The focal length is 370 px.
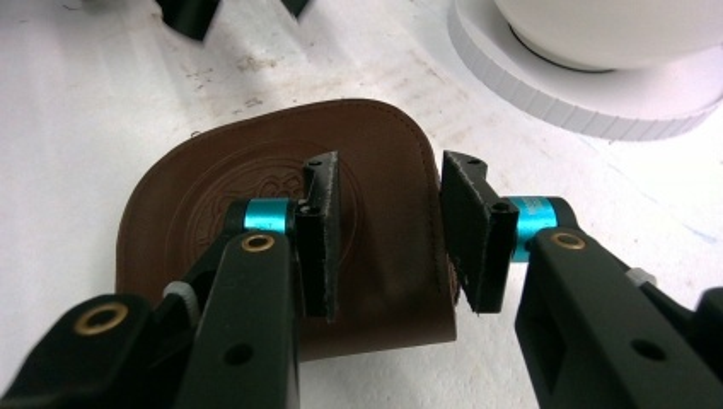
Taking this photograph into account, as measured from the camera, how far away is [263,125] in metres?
0.13

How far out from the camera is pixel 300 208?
83mm

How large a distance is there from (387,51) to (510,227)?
0.17 m

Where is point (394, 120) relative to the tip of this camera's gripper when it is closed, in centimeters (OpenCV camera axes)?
(0.2, -3.6, 0.8)

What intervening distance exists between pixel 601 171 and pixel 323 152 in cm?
14.4

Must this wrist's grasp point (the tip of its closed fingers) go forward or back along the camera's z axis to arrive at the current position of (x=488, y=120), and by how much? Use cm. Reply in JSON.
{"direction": "forward", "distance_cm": 8.0}

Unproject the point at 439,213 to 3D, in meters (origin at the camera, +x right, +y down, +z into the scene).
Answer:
(0.023, 0.002, 0.106)

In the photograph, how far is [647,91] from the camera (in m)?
0.20

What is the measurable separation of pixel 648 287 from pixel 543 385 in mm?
27

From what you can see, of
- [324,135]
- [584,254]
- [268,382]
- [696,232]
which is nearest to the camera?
[268,382]

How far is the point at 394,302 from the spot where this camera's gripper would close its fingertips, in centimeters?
2.2

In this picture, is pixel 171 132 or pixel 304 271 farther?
pixel 171 132

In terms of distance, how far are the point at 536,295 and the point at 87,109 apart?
20.5cm

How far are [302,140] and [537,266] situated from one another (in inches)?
3.21

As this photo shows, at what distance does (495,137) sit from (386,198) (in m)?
0.10

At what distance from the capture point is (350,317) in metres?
0.10

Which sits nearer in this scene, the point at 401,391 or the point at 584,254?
the point at 584,254

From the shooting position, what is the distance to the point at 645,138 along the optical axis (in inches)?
7.59

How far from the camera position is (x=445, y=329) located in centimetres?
9.9

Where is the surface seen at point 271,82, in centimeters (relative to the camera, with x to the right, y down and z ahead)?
(-4.6, -6.5, 19.5)

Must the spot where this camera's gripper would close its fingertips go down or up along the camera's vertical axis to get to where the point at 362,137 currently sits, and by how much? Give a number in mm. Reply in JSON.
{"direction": "up", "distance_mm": 30}

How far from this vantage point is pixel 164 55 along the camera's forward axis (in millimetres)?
201

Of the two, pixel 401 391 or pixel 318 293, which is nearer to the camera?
pixel 318 293

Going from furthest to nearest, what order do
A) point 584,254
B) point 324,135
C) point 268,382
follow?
point 324,135
point 584,254
point 268,382

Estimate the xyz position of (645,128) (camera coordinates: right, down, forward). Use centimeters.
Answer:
(14.6, -3.9, 18.8)

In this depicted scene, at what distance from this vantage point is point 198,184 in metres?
0.13

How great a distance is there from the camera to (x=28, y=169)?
6.15 inches
